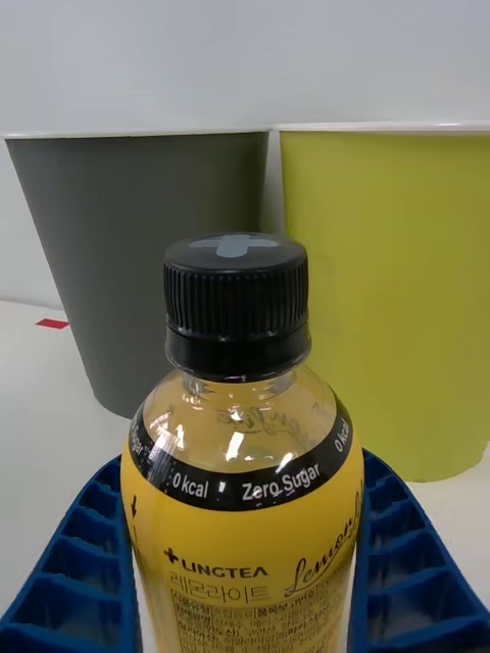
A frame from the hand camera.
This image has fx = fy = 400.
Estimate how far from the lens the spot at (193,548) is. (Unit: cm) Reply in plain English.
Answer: From where the picture was taken, the spot at (193,548) is about 8.9 centimetres away.
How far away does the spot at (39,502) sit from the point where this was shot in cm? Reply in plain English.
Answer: In camera coordinates, the spot at (39,502) has a depth of 27.5 centimetres.
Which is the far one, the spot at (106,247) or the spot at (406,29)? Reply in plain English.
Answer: In this photo, of the spot at (106,247) and the spot at (406,29), the more distant one is the spot at (406,29).
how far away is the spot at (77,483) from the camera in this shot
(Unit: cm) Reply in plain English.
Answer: The camera sees the spot at (77,483) at a depth of 28.9 centimetres.
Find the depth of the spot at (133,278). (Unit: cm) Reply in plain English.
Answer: The depth of the spot at (133,278) is 27.6 centimetres.
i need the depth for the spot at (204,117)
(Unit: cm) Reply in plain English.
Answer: Looking through the camera, the spot at (204,117) is about 39.3 centimetres away.
